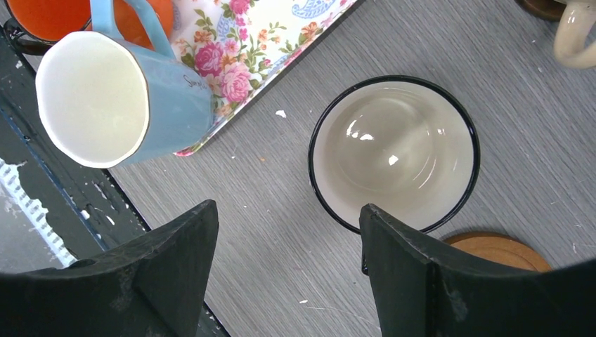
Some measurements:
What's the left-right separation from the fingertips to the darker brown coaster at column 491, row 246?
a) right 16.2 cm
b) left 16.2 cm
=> a)
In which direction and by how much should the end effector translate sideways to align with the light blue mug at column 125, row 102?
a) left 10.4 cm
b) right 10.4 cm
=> a)
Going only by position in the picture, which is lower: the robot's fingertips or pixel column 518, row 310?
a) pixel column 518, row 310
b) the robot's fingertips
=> a)
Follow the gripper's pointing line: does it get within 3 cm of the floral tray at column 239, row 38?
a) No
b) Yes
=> a)
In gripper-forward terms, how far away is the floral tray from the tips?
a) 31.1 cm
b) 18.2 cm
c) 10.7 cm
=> b)
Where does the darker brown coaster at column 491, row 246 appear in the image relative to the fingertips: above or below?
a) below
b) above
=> a)
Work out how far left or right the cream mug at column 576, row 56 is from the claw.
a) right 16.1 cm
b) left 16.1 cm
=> a)
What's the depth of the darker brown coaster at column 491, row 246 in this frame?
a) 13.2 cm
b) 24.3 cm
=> b)
